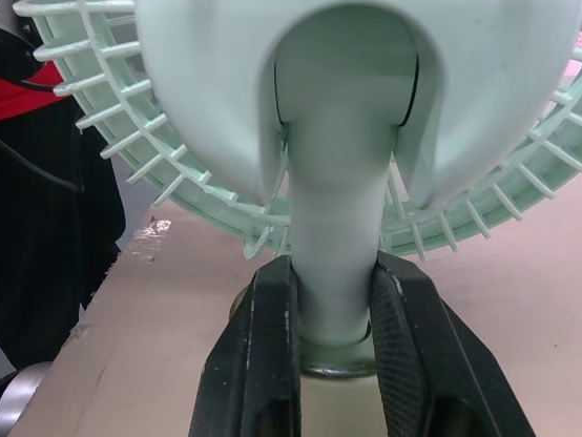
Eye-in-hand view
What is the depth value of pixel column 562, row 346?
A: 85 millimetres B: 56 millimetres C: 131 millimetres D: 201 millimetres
D
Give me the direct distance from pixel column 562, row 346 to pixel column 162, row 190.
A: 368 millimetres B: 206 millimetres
B
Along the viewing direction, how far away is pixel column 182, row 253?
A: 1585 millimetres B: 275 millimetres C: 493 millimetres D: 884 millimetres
B
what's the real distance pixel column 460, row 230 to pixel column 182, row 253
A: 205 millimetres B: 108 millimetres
A
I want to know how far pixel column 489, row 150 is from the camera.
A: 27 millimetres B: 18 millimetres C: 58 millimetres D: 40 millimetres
C
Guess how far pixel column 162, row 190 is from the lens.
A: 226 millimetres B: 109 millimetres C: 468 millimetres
B
